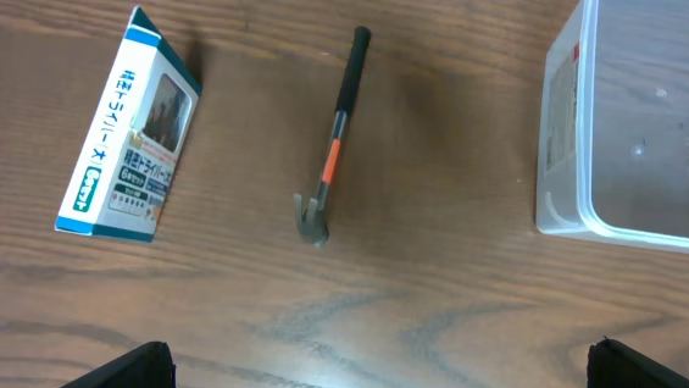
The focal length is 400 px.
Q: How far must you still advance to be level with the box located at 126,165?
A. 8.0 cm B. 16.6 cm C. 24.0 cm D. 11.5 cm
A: B
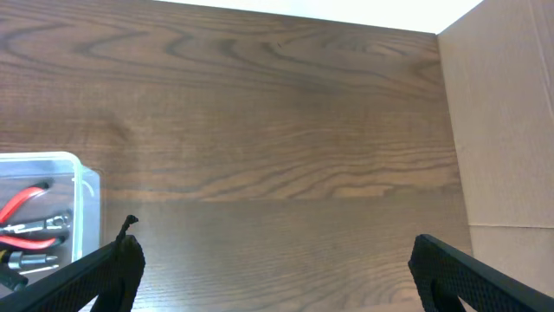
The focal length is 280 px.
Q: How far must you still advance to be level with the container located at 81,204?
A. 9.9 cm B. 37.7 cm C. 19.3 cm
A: C
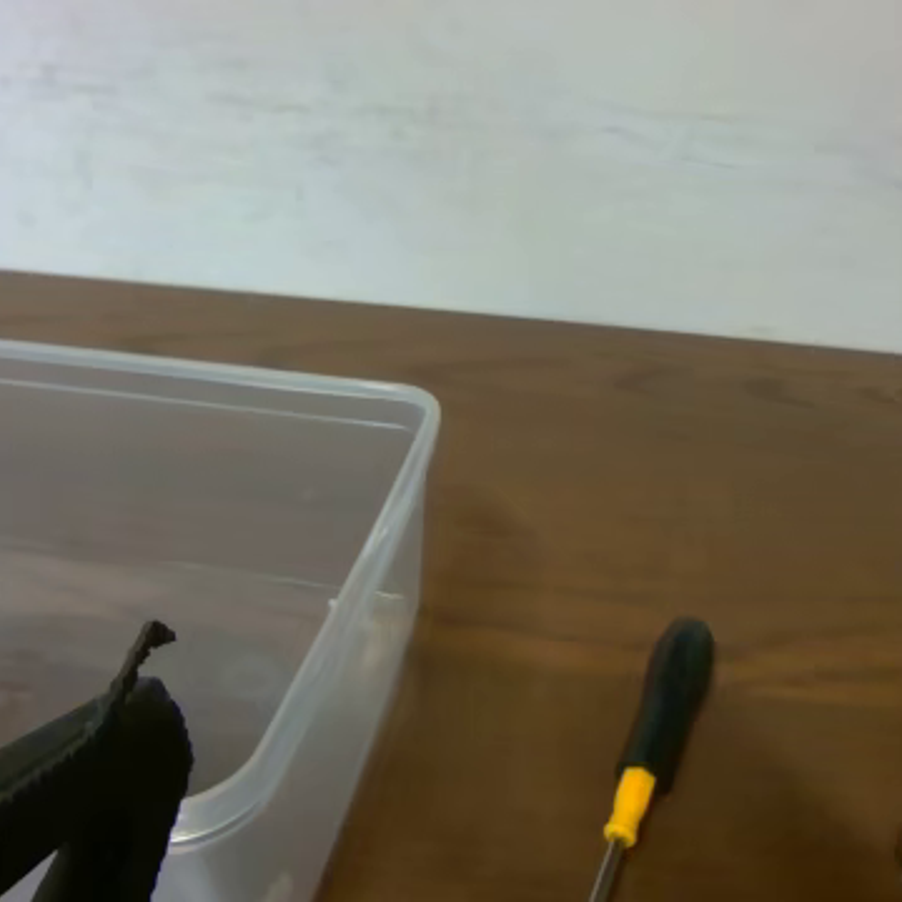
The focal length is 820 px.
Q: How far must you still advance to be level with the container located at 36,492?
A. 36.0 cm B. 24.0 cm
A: B
